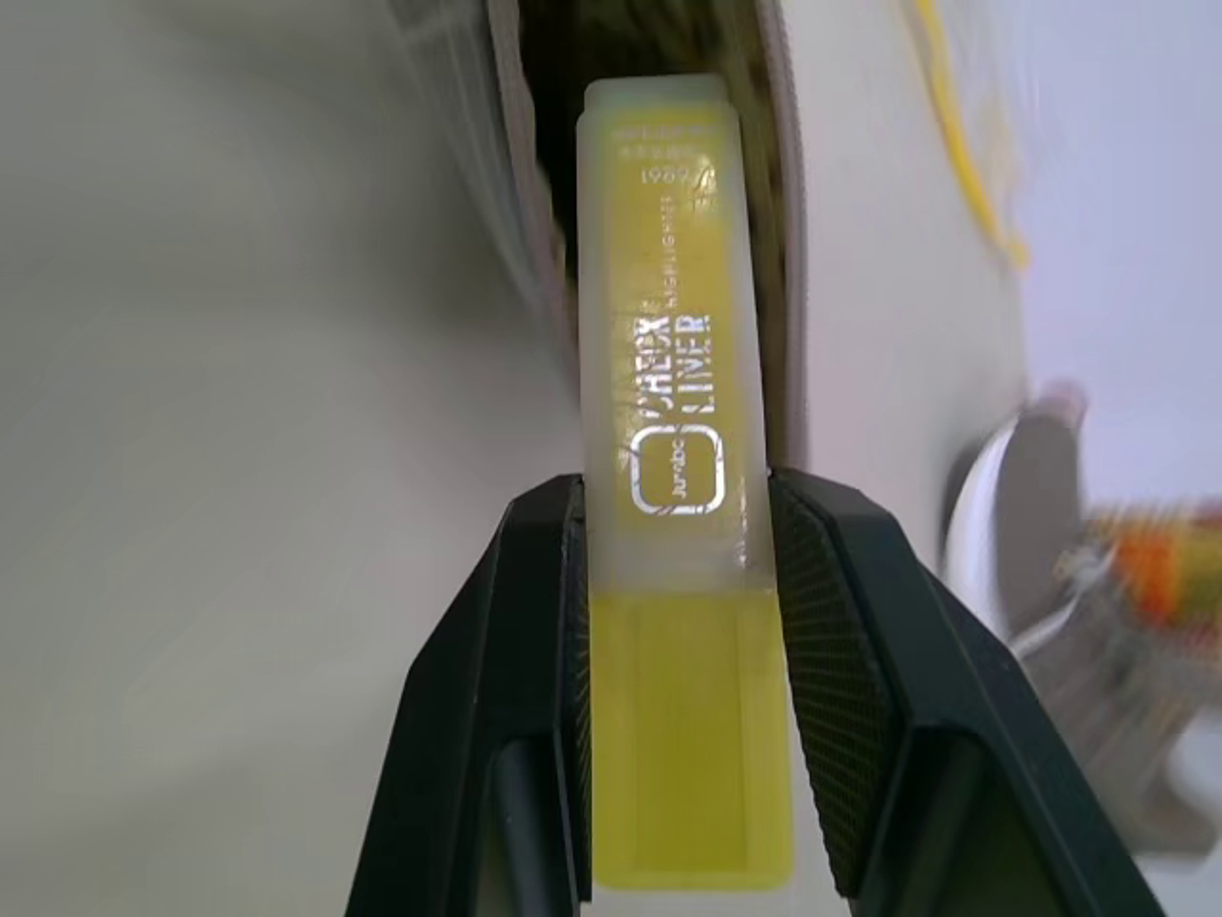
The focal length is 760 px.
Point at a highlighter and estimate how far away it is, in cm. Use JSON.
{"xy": [673, 383], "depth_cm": 9.8}
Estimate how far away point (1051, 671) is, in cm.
39.2
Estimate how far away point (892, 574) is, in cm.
6.9
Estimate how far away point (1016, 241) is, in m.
0.585
